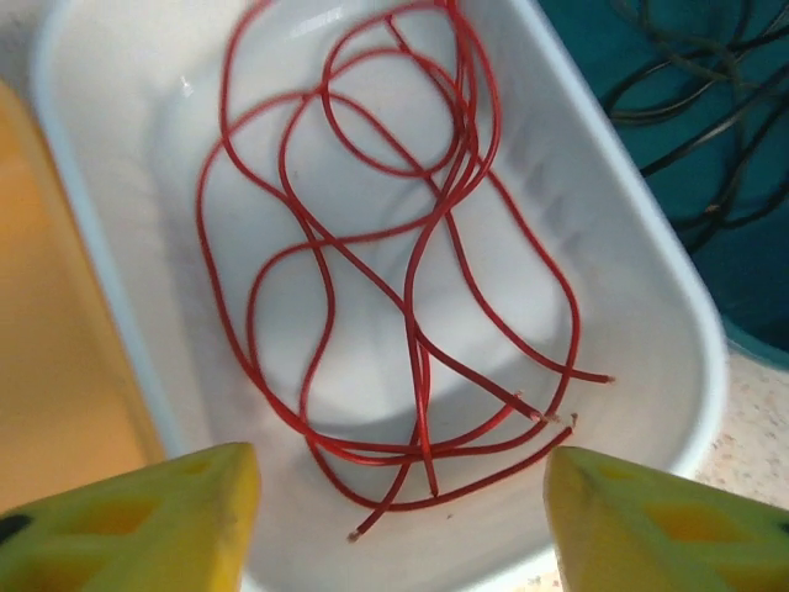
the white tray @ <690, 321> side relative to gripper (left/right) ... Right
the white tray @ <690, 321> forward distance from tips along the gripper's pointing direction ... 2.1 inches
